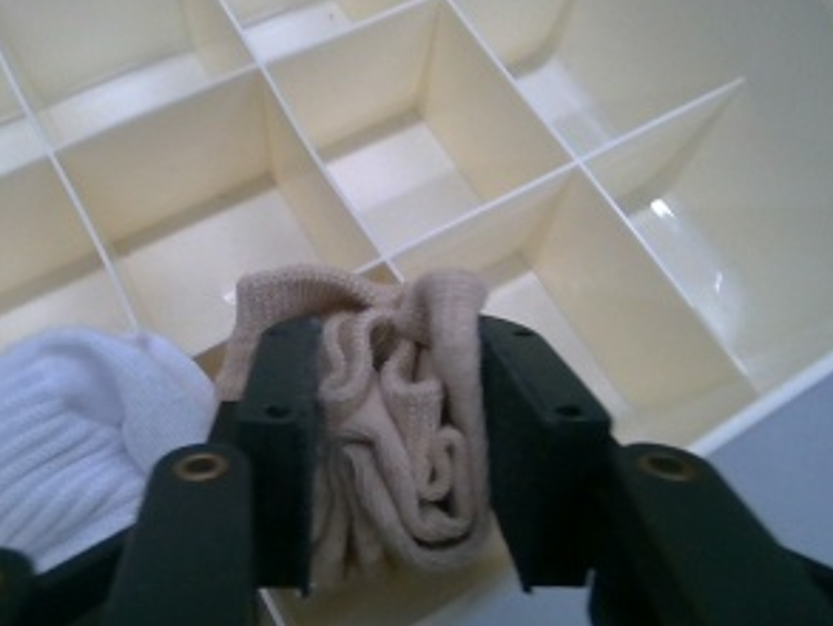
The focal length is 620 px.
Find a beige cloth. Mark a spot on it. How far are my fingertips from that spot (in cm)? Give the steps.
Where the fingertips would meet: pixel (383, 374), depth ≈ 11.4 cm
Beige cloth: pixel (402, 473), depth ≈ 8.5 cm
Forward = object depth − fingertip depth = 8.5 − 11.4 = -2.9 cm
Right of the fingertips ≈ 0.0 cm
Down from the fingertips ≈ 1.2 cm
Total distance = √(forward² + right² + down²) = √((-2.9)² + 0.0² + 1.2²) = 3.1 cm
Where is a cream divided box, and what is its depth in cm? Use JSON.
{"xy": [251, 98], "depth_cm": 16.5}
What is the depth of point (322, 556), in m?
0.091
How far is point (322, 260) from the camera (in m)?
0.188
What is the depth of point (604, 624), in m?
0.069
